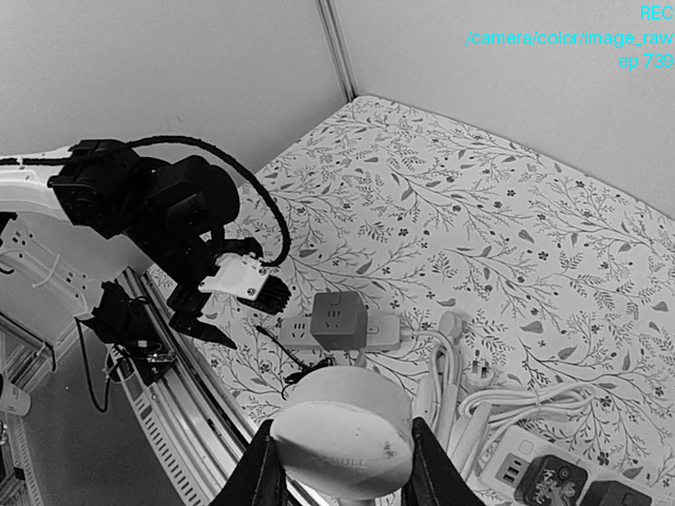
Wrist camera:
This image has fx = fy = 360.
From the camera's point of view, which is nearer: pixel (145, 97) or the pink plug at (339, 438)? the pink plug at (339, 438)
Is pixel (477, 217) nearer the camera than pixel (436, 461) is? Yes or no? no
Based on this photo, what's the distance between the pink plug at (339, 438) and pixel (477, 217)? 56.5cm
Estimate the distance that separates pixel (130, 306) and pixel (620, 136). 90.5cm
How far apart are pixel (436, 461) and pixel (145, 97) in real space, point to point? 74.1cm
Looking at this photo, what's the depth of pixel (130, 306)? 55.7cm
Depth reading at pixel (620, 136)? 46.2cm
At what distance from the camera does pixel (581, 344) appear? 40.4cm
